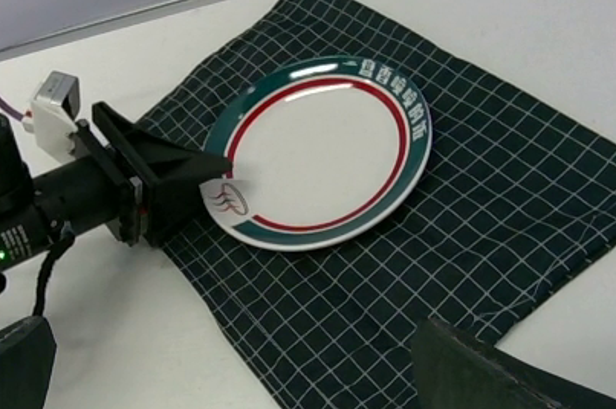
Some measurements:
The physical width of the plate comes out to 19.7 cm.
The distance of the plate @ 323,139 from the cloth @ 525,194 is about 16.8 cm.
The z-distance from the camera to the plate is 52.1 cm.
